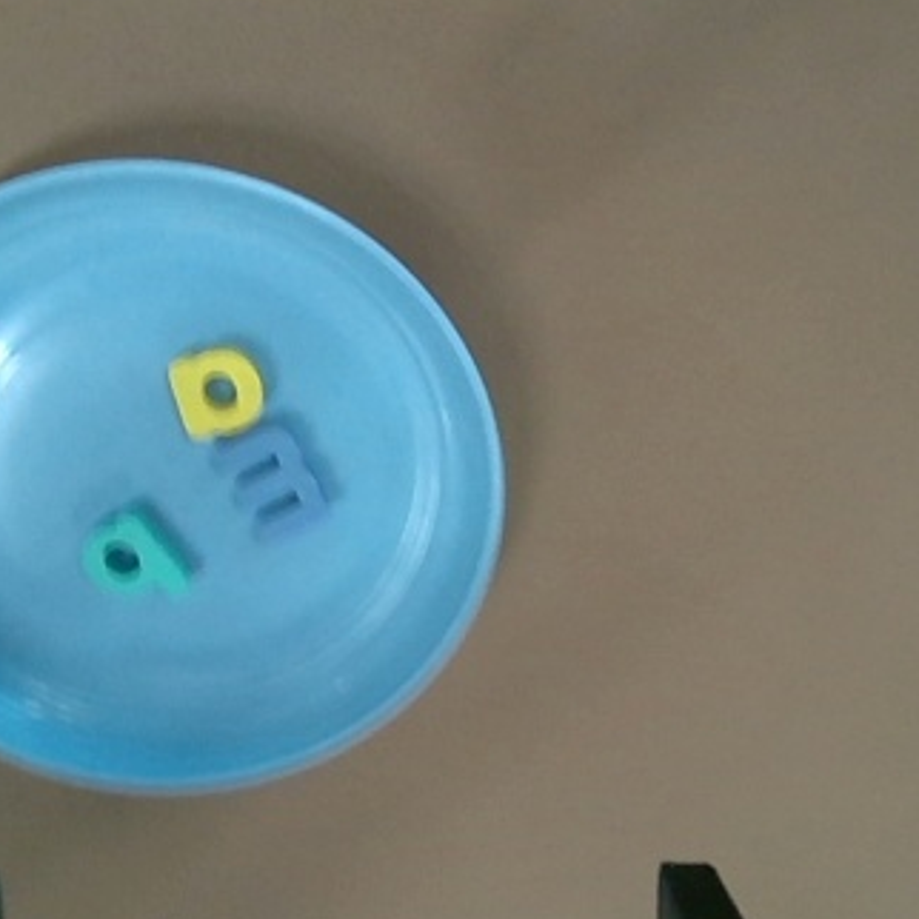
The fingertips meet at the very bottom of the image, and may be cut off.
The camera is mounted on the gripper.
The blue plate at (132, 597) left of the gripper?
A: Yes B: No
A
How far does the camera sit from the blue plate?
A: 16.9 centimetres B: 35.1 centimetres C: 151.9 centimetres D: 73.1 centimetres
B
